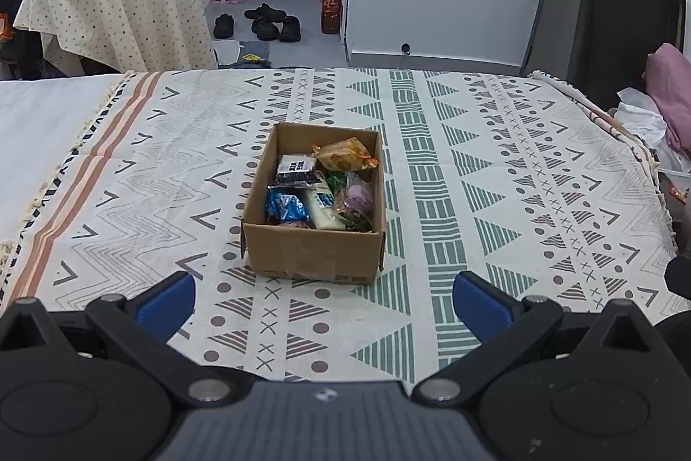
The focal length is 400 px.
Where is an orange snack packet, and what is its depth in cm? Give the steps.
Position in the image: (345, 156)
Endpoints: (343, 139), (347, 171)
Size in the image = sqrt((347 - 343)^2 + (171 - 139)^2) = 32 px
Actual size ≈ 4.4 cm
Distance = focal length * actual size / size in the image = 400 * 4.4 / 32 = 55.0 cm
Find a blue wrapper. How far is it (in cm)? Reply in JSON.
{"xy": [284, 206], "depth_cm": 50.7}
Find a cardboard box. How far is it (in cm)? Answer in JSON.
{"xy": [313, 251], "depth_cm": 43.0}
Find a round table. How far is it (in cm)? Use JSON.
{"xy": [117, 7], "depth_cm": 84.5}
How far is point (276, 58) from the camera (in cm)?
195.1
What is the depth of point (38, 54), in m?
1.166
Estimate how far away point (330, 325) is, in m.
0.443
